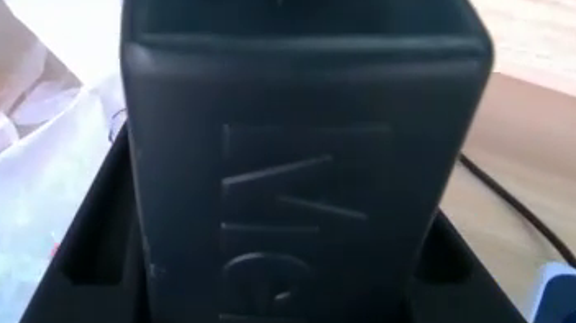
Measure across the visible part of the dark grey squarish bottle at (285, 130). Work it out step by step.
True size ≈ 3.3 cm
Endpoints: (130, 130), (466, 130)
Apparent size = 466 - 130 = 336 px
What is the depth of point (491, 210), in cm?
31.9
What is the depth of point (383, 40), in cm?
4.8
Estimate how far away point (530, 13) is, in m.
0.432
